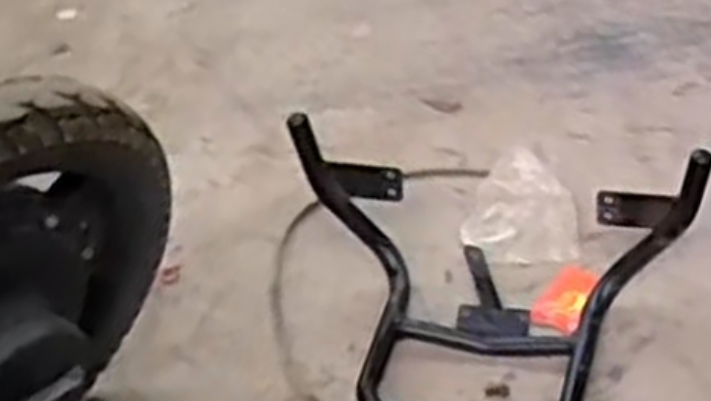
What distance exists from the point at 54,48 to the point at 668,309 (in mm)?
762

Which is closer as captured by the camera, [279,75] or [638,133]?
[638,133]

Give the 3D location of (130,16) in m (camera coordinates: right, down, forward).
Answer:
(-0.252, -0.210, 1.399)

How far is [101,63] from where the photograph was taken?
135.8 cm

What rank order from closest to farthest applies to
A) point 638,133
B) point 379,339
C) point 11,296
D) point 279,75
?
point 11,296 → point 379,339 → point 638,133 → point 279,75

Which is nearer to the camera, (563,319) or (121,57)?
(563,319)

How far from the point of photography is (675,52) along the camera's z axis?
1236mm

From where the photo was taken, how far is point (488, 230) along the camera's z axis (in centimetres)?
106.8

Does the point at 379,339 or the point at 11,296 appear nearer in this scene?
the point at 11,296

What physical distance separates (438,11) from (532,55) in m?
0.143

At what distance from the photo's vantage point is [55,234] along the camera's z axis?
2.637 feet

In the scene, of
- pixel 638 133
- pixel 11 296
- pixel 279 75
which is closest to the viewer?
pixel 11 296

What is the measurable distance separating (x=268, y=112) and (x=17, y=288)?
19.04 inches

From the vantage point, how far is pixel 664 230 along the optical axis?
0.922m

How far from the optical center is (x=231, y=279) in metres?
1.077

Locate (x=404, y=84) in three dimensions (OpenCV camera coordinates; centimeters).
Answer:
(5.1, -12.0, 124.2)

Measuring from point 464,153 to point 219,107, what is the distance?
0.266 metres

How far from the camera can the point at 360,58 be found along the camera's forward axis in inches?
50.67

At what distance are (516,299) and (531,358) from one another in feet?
0.219

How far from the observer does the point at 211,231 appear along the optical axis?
1.131 meters

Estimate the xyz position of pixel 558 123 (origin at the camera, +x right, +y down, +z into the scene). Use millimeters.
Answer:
(202, -77, 1176)

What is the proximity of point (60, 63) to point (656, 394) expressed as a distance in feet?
2.557

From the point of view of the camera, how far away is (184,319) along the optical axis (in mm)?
1047
